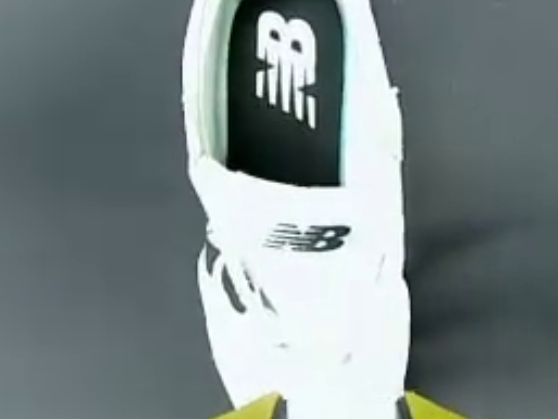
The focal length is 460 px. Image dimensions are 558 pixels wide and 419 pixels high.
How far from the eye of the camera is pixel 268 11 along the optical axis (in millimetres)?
214

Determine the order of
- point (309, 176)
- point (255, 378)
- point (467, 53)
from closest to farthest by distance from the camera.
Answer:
point (255, 378), point (309, 176), point (467, 53)

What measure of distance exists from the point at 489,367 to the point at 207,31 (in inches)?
9.77

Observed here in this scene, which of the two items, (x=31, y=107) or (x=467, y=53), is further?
(x=31, y=107)

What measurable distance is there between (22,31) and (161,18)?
112mm

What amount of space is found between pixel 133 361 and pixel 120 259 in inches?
2.60

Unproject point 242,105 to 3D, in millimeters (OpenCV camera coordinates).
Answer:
(-19, -51, 221)

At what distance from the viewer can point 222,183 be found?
15.7 centimetres

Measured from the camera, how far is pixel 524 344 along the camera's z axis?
249 mm

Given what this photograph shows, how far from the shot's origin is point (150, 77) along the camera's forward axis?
0.869ft

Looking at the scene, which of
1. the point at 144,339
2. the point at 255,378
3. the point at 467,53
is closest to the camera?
the point at 255,378

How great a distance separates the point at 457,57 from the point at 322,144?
107mm

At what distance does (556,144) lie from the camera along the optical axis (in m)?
0.24

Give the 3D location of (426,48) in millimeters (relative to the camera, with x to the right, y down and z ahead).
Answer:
(85, -97, 249)

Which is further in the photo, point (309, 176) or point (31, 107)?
point (31, 107)

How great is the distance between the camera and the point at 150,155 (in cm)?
26.6

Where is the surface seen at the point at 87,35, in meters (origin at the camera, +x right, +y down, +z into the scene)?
(-0.129, -0.114, 0.268)

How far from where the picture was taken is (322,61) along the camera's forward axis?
0.21 m

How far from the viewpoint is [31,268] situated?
278 millimetres

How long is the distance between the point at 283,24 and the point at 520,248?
0.616 ft

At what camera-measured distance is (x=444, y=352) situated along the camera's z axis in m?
0.25

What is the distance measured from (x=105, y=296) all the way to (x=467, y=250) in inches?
8.86

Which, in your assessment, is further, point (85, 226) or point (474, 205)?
point (85, 226)
